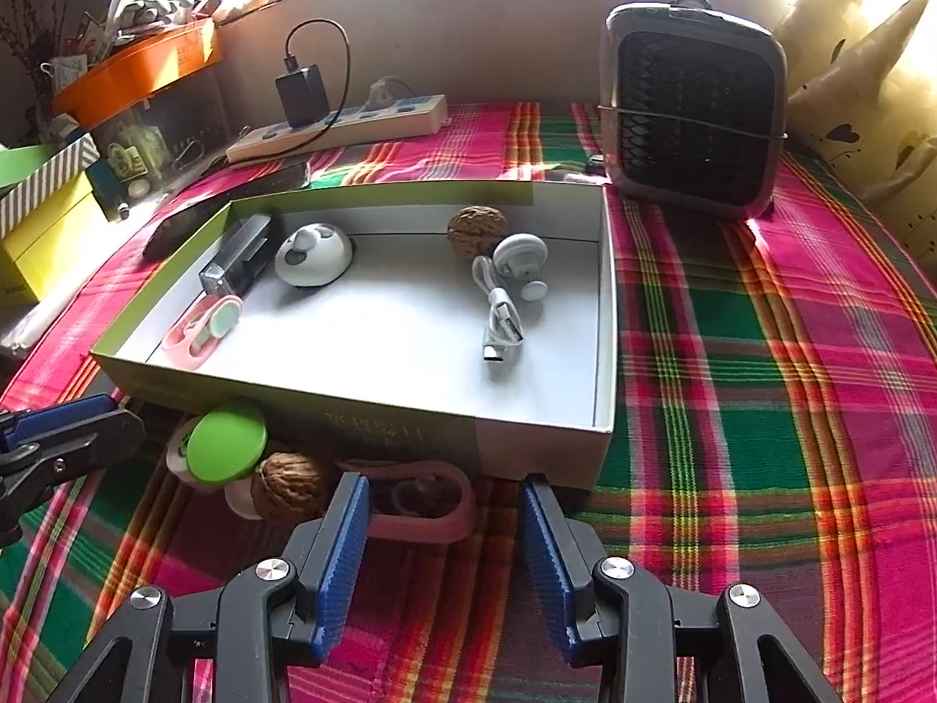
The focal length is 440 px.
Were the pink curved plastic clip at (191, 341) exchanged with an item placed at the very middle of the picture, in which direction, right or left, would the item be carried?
left
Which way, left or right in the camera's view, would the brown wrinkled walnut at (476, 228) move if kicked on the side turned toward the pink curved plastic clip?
right
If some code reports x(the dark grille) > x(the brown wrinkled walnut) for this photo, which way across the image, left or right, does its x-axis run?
right
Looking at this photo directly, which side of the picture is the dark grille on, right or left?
right
